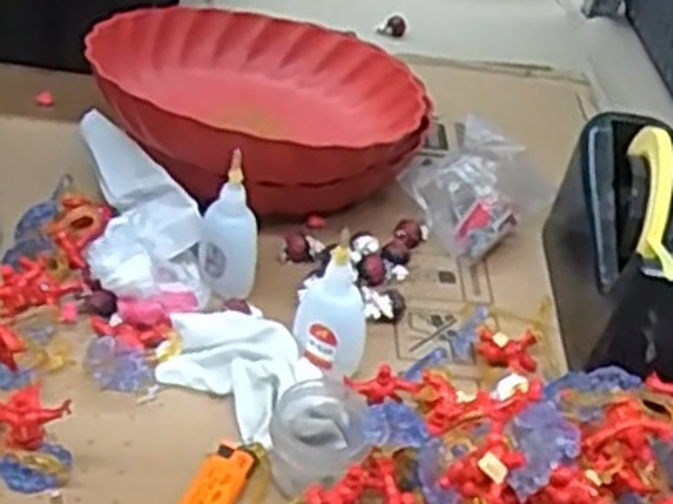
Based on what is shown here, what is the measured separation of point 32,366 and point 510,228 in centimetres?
36.4

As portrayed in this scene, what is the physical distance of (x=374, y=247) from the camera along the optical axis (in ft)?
2.430

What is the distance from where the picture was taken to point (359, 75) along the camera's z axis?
885mm

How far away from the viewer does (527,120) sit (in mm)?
977

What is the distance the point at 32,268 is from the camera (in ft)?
2.174

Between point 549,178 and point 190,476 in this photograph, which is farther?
point 549,178

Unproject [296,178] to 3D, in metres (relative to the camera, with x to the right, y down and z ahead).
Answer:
(-0.028, -0.051, 0.721)

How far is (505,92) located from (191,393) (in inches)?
20.05

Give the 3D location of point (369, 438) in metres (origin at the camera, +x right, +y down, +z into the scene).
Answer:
(0.018, 0.099, 0.553)

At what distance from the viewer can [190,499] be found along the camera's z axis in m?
0.549

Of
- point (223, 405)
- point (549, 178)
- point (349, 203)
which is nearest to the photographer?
point (223, 405)

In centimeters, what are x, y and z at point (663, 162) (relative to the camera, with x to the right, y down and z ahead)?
(21.3, -5.9, 67.6)

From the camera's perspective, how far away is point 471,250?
0.769 m

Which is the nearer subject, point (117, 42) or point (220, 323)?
point (220, 323)

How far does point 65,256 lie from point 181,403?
0.505 ft

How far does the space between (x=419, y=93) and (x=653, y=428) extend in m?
0.342

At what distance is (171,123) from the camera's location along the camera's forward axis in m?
0.708

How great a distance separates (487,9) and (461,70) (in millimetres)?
199

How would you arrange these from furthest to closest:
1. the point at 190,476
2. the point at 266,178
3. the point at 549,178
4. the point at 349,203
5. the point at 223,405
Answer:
the point at 549,178 → the point at 349,203 → the point at 266,178 → the point at 223,405 → the point at 190,476

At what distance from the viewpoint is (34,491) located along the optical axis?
560 mm

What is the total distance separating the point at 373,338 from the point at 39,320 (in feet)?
0.716

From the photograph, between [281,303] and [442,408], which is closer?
[442,408]

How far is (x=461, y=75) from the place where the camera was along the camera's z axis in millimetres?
1021
